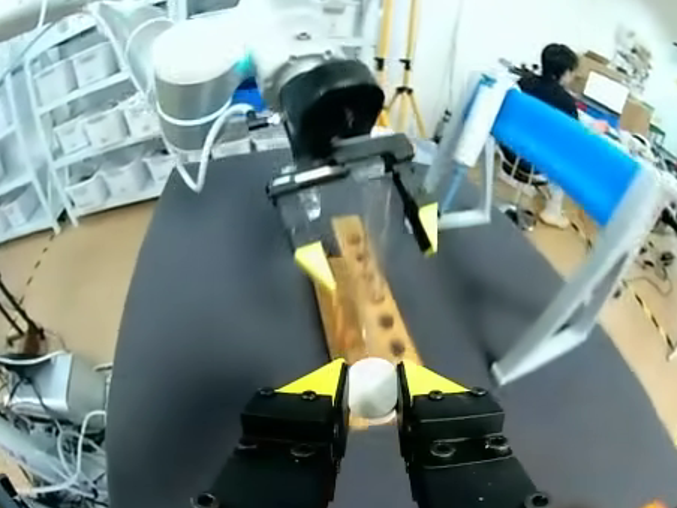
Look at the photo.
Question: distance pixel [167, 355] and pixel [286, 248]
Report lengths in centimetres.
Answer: Roughly 24.7 cm.

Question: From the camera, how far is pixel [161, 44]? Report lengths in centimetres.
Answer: Its depth is about 24.5 cm.

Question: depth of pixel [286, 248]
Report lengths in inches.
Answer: Depth: 19.6 in.

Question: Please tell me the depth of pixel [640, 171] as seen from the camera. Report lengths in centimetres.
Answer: Its depth is about 16.1 cm.

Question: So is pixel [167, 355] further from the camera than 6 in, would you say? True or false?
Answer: True

